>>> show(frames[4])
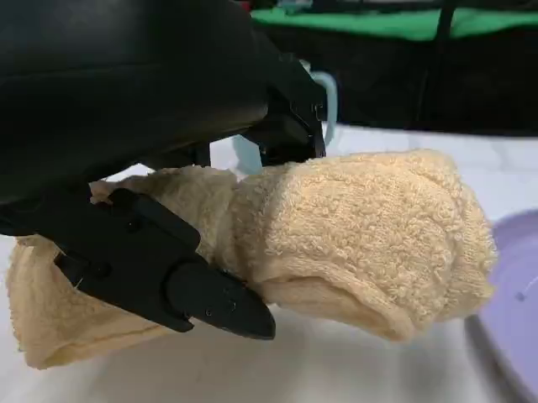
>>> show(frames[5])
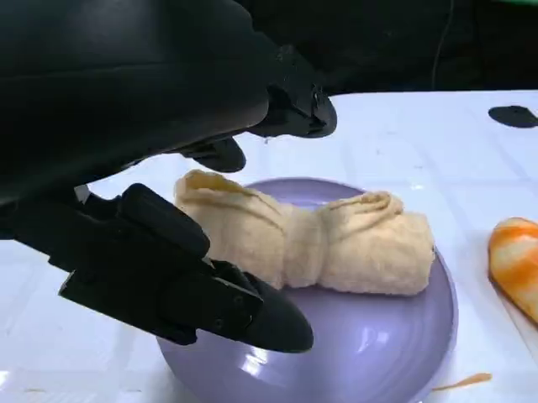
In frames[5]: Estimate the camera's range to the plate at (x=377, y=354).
198mm
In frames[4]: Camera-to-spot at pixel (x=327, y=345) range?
162mm
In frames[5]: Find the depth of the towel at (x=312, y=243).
208mm
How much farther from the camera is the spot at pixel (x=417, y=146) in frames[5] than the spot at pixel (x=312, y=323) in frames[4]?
193mm
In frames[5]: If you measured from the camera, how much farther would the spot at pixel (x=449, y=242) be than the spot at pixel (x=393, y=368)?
75mm
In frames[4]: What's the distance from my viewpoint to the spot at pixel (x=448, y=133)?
729mm
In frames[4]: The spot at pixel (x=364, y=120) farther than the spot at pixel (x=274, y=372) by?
696mm
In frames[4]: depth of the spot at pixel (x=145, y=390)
148mm
